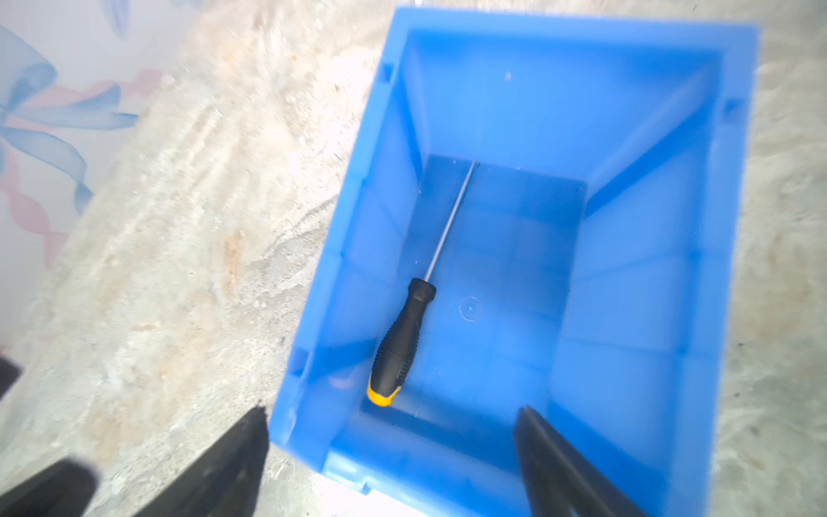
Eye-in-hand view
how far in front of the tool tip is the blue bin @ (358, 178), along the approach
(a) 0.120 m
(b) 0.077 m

(b)

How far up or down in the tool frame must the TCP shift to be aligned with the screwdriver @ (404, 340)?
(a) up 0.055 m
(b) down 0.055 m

(b)

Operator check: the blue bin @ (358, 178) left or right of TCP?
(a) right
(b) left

(b)

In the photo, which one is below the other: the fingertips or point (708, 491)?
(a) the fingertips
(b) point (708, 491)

(b)

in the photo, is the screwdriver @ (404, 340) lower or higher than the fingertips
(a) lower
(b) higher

(b)

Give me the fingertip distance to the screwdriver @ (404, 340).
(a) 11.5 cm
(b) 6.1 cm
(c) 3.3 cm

(a)

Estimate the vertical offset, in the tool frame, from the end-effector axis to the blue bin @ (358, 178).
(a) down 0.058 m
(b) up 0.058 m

(b)

